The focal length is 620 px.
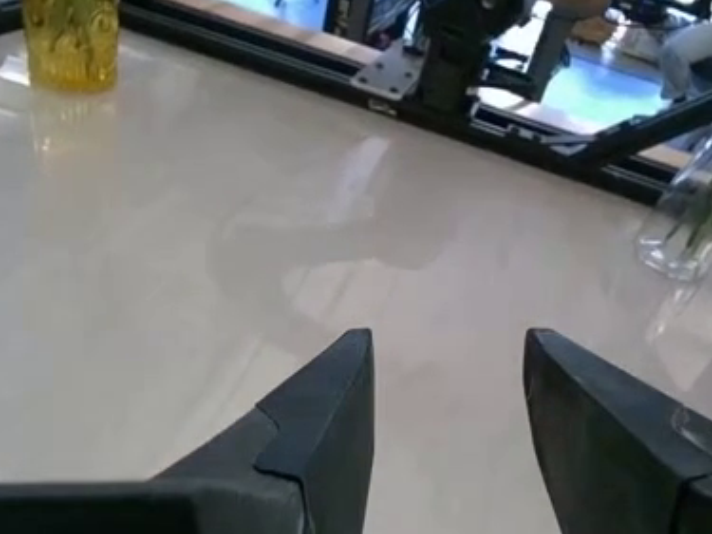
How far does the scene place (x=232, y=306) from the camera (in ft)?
1.040

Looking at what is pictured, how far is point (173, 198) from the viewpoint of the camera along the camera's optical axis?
38.2 centimetres

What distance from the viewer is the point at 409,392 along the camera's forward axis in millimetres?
294

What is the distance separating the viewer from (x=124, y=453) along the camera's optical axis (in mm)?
240

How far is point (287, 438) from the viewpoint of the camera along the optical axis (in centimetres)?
6.9

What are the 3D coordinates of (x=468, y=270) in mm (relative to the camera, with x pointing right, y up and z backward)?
(71, -2, -385)

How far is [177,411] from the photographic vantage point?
26.1 centimetres

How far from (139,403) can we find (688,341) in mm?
319

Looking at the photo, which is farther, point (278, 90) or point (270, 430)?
point (278, 90)

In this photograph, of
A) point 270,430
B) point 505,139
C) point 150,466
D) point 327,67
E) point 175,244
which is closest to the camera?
point 270,430

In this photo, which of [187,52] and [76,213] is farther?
[187,52]

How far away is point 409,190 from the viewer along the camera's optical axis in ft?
1.479

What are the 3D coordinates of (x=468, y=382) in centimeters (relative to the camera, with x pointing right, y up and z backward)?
(5.7, -5.8, -30.8)

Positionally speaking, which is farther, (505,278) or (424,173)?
(424,173)

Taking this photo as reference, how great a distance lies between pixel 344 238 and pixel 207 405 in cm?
15.3

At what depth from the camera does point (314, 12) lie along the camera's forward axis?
3.379m

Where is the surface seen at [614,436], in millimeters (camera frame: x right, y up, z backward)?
(30, -20, -70)

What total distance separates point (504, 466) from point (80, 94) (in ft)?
1.304

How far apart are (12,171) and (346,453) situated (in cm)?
36.0

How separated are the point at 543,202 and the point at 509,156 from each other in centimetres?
7.4

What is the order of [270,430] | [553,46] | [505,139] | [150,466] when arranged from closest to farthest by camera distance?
1. [270,430]
2. [150,466]
3. [505,139]
4. [553,46]

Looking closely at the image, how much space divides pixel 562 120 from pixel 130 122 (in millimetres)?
395

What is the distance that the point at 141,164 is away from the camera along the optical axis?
406 mm
